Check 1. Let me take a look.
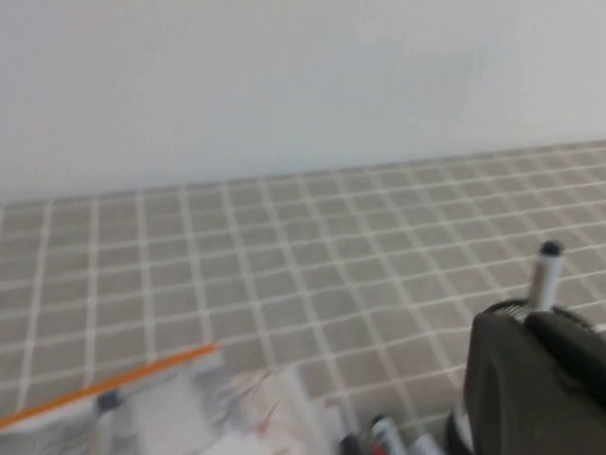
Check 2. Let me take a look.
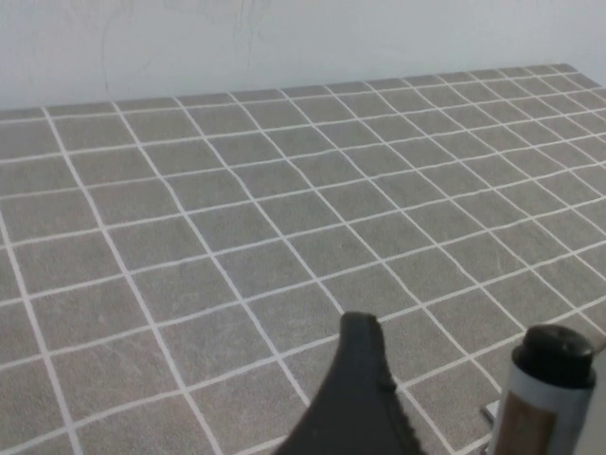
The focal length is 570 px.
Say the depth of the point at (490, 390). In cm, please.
28.7 cm
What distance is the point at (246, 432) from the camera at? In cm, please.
24.4 cm
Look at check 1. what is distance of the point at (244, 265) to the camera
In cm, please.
56.7 cm
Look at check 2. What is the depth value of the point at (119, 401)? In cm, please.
24.3 cm
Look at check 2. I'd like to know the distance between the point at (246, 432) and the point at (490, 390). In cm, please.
12.6 cm
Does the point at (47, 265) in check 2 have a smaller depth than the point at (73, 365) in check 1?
Yes
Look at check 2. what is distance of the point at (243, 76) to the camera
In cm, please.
47.3 cm
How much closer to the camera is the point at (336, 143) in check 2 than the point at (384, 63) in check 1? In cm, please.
22.1 cm
